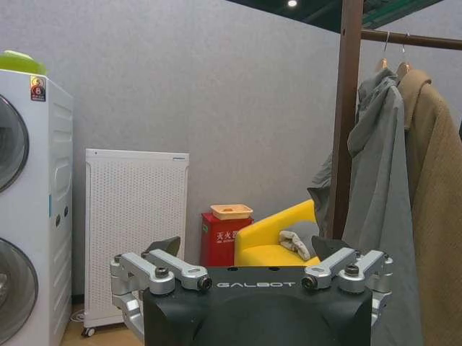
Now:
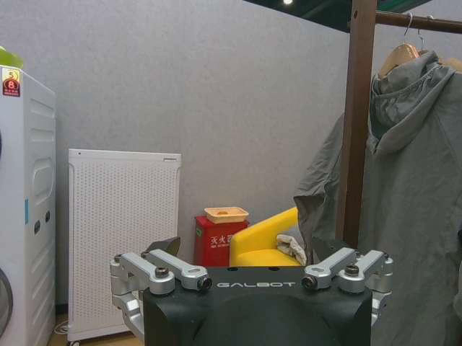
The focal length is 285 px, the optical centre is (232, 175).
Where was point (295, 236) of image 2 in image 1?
[297, 231]
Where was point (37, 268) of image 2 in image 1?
[57, 258]
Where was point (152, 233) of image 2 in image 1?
[162, 228]
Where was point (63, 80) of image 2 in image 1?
[79, 84]
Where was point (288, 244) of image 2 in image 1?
[290, 239]
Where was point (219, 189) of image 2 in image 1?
[224, 187]
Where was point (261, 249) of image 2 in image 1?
[265, 245]
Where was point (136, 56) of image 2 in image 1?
[146, 61]
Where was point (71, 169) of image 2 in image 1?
[88, 168]
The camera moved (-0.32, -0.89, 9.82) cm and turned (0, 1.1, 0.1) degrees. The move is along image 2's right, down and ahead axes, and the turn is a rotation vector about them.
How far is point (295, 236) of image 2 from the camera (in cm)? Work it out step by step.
Match in image 1: (297, 231)
Lens distortion: small
With the camera's turn undone = (297, 231) rotated by (0, -1.1, -0.1) degrees = (291, 231)
Shift in y = 231 - 236 = -5 px, too small to triangulate
Estimated depth ≈ 186.9 cm
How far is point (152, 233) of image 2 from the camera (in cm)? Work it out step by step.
Match in image 1: (162, 228)
Lens distortion: small
With the camera's turn undone = (162, 228) rotated by (0, -1.1, -0.1) degrees = (156, 228)
Shift in y = 228 - 233 = -5 px, too small to triangulate
Estimated depth ≈ 160.3 cm
